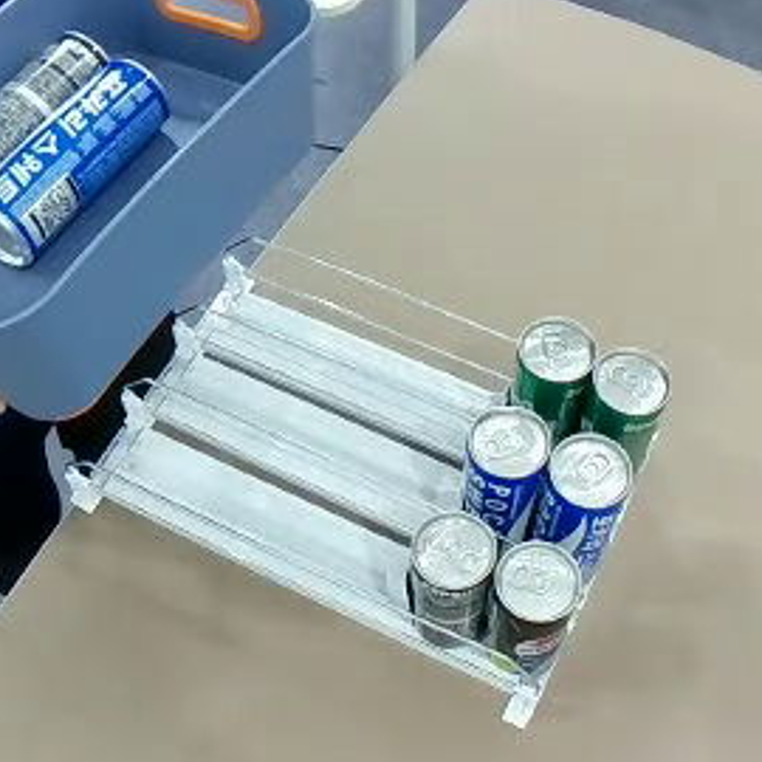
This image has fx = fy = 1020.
To crop this photo so the dark can located at 534,579 is cut out but the blue can located at 108,122 stays in, which side should be trimmed: left or right?
right

Would it be wrong to deny that the blue can located at 108,122 is to the right of the dark can located at 534,579, from the camera's perspective?
no

